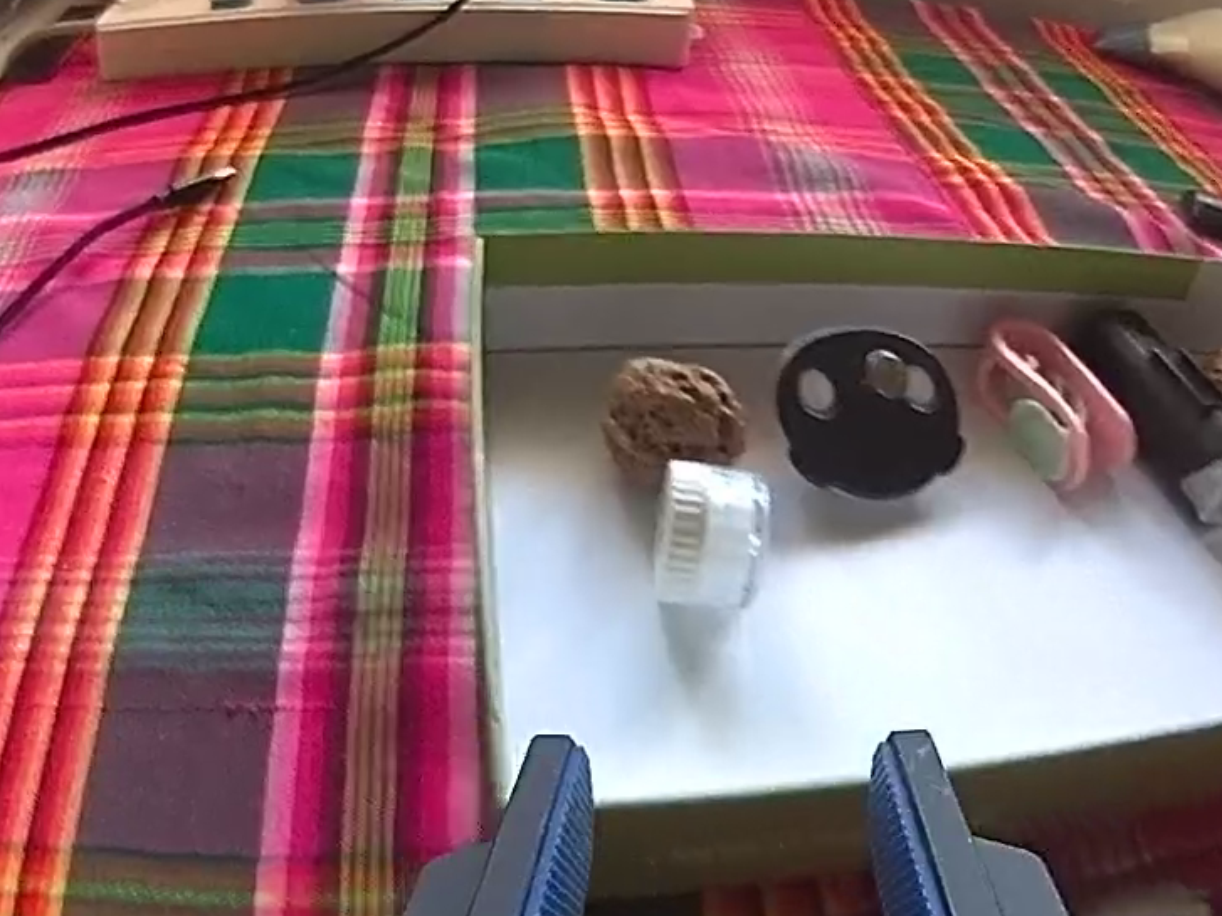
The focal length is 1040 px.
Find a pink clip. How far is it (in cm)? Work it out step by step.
Position in the image: (1029, 368)
Endpoints: (991, 329), (1107, 473)
Apparent size = sqrt((1107 - 991)^2 + (473 - 329)^2) = 185 px
Actual size: about 4.8 cm
Depth = focal length * actual size / apparent size = 1040 * 4.8 / 185 = 27.0 cm
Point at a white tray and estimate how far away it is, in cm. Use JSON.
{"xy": [1085, 649], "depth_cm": 21.5}
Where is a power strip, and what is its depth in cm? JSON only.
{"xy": [627, 12], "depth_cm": 38.5}
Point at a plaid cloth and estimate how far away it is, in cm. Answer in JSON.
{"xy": [115, 710], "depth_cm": 17.2}
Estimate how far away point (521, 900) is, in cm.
8.7
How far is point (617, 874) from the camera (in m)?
0.16
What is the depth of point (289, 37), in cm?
36.5
